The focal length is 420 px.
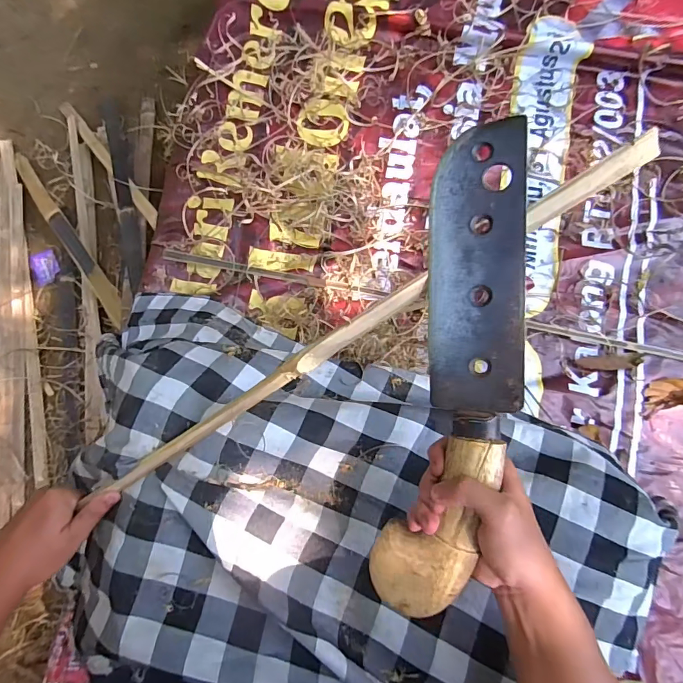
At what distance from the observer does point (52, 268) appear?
105.5 centimetres

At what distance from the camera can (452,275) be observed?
32.3cm

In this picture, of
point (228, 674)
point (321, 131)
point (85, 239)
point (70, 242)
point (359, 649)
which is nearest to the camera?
point (228, 674)

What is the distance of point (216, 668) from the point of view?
1.166ft

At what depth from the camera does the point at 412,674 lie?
38.7cm

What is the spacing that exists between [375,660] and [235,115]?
740 mm

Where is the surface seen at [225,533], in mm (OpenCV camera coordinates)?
(-105, 175, 386)

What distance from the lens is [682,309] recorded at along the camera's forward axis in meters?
0.657

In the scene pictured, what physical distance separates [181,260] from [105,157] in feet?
2.101

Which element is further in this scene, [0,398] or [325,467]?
[0,398]

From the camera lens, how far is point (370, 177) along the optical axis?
0.655m

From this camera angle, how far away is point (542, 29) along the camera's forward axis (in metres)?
0.721

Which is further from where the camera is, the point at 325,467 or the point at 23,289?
the point at 23,289

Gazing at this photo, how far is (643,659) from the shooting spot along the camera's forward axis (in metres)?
0.547

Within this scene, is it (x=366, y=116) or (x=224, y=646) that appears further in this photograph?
(x=366, y=116)

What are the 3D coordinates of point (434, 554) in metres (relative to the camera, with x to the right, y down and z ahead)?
(0.071, 0.161, 0.321)

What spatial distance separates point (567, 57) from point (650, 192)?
0.842ft

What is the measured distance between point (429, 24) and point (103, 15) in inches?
39.67

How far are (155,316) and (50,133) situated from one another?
2.665ft

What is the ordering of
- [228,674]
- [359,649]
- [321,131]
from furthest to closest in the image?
[321,131], [359,649], [228,674]

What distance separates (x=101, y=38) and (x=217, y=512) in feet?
4.398

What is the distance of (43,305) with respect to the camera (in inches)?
40.74

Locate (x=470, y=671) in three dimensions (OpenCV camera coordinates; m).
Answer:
(0.114, 0.292, 0.376)
